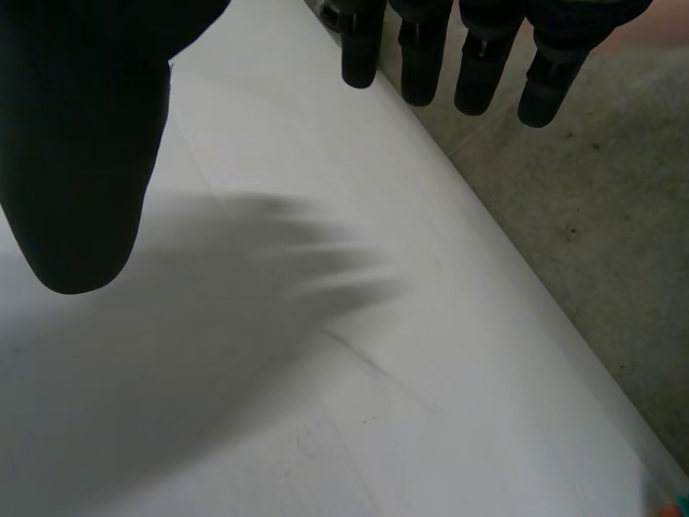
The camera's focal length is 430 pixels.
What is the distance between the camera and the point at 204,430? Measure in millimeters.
About 129 millimeters.
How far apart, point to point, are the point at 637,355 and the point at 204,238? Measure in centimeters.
~61.2 centimeters
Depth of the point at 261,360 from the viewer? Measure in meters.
Roughly 0.161 meters from the viewpoint.
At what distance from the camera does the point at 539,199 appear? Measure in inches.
Roughly 24.4 inches from the viewpoint.
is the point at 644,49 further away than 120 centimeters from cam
No.
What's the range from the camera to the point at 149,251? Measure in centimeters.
Around 15.5 centimeters.
